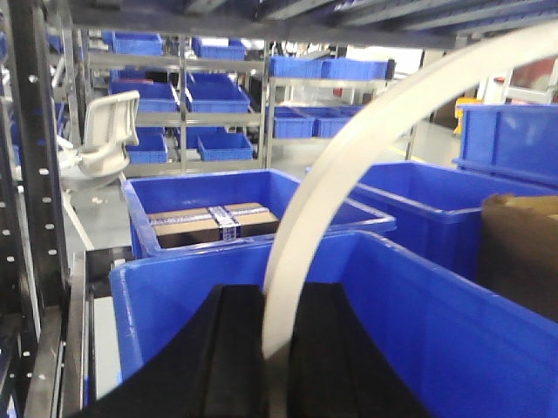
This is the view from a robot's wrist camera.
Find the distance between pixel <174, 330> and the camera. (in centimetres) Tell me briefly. Seen from the camera, pixel <174, 330> lies at a depth of 50.2 cm.
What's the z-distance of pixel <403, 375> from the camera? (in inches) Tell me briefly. The estimated depth of pixel <403, 375> from the camera is 20.0 in.
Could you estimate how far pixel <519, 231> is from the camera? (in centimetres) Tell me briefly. Pixel <519, 231> lies at roughly 60.8 cm from the camera.
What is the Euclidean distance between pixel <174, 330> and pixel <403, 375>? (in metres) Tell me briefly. Pixel <174, 330> and pixel <403, 375> sit about 0.272 m from each other.
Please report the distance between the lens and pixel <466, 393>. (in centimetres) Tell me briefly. Seen from the camera, pixel <466, 393> lies at a depth of 41.9 cm.
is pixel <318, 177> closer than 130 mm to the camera Yes
